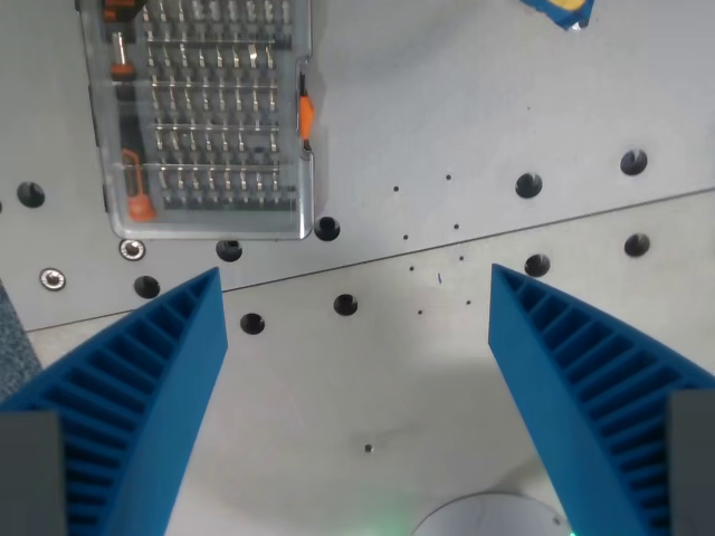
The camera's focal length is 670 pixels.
How far is the spot at pixel x=299, y=207 from where the picture was taken?
44.6 centimeters

How far is the spot at pixel x=297, y=296 from where the picture was taken?
48.9 centimeters

Estimate the distance between the camera and the spot at pixel x=663, y=276.
48.9 centimeters

Checking: how far is the spot at pixel x=537, y=259 from my camera right now?
48.2 centimeters

